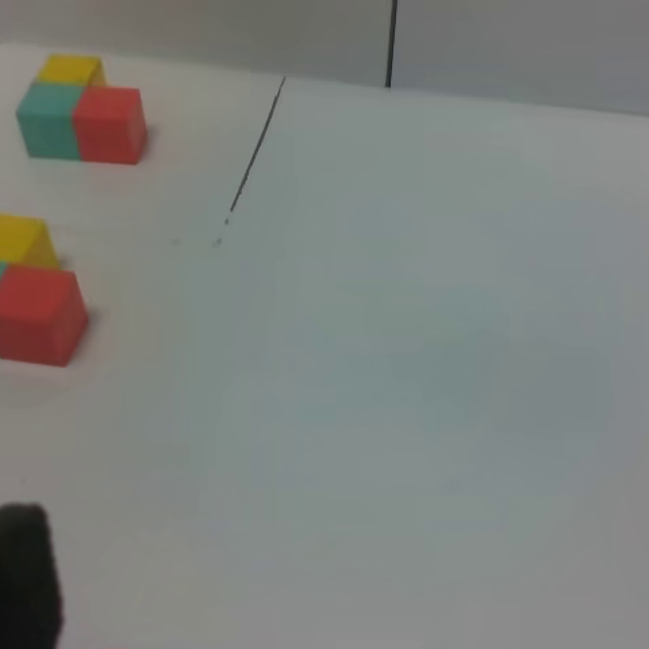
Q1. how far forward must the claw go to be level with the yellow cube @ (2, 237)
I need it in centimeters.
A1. about 36.1 centimeters

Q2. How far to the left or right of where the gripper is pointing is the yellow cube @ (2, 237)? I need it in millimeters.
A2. 195 millimeters left

